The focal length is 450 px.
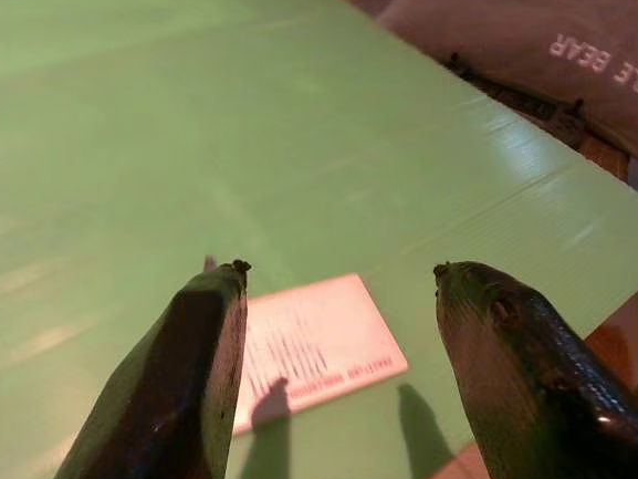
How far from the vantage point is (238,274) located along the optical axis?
0.310 feet

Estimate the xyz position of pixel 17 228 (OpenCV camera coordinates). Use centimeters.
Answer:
(-14.0, -0.5, 19.9)

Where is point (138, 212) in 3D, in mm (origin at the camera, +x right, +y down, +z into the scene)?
(-88, -13, 212)

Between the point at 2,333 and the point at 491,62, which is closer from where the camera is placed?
the point at 2,333

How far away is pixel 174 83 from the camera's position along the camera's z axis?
0.284m

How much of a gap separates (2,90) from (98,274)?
159mm

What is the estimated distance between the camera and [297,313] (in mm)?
184

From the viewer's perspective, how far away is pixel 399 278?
20.4 centimetres

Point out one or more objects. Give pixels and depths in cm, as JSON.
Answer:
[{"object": "white card-like tag", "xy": [310, 347], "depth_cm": 17.6}]

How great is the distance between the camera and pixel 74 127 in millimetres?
246

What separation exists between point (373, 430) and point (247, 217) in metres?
0.112

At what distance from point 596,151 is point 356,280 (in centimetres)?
44.3

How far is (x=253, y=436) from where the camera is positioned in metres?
0.157

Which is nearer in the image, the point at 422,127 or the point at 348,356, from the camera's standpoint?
the point at 348,356

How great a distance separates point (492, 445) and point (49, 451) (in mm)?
143

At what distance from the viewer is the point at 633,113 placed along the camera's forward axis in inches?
19.33

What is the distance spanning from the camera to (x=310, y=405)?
0.536 ft

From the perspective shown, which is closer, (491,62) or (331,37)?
(331,37)
